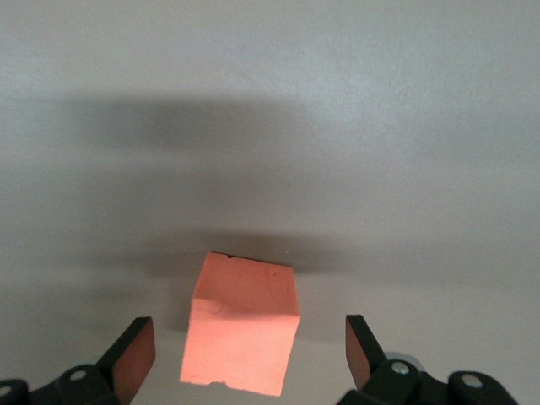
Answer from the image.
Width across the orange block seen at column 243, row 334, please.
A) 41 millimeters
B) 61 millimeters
B
